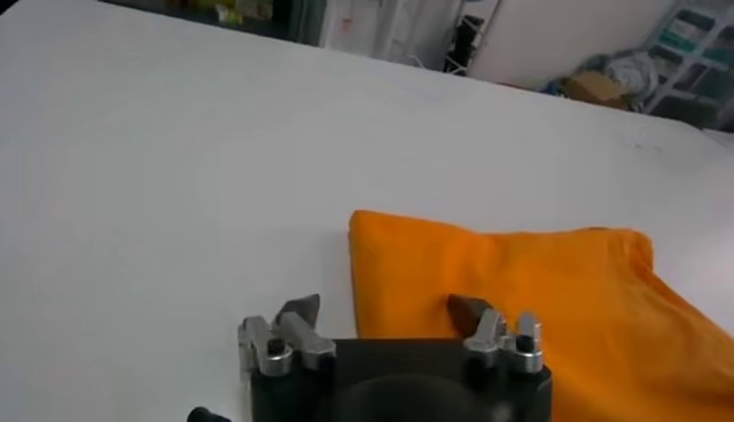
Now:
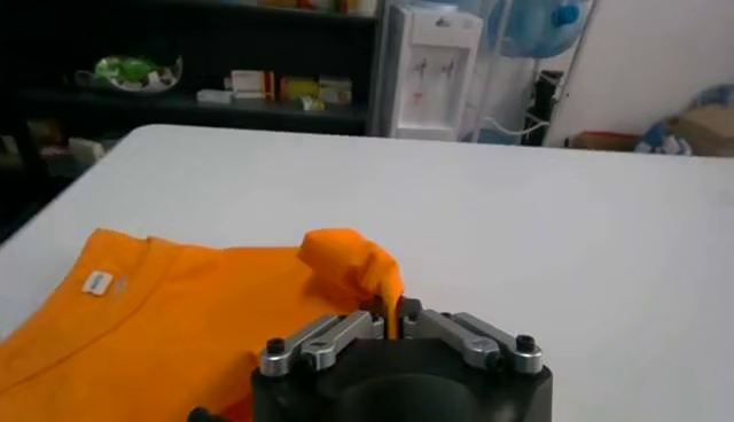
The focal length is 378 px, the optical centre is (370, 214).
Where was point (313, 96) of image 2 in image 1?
[229, 6]
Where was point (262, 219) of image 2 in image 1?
[232, 117]
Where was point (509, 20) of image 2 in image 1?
out of view
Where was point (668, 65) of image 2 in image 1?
[568, 29]
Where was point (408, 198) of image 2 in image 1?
[378, 112]
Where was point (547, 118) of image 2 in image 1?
[465, 64]
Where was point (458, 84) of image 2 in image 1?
[388, 15]
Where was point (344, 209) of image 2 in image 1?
[318, 116]
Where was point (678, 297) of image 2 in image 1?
[601, 211]
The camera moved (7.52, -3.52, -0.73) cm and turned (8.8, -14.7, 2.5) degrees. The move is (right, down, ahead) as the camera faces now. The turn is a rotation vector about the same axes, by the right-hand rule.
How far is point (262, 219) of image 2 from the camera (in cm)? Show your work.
Same point in image 1: (232, 117)
Lens distortion: small
Corrected for the turn = (232, 117) rotated by (-8.8, 14.7, -2.5) degrees = (334, 184)
Parallax in x = 334 − 262 = 72 px
Pixels from centre = 334 − 370 = -36 px
Depth = (focal length × move right − pixels from centre × move ahead) ÷ parallax = (378 × 7.52 − (-36) × (-0.73)) ÷ 72 = (2842.56 − 26.28) ÷ 72 = 2816.28 ÷ 72 = 39.1 cm
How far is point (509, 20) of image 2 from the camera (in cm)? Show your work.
Same point in image 1: out of view, so can't triangulate
Estimated depth ≈ 143.3 cm
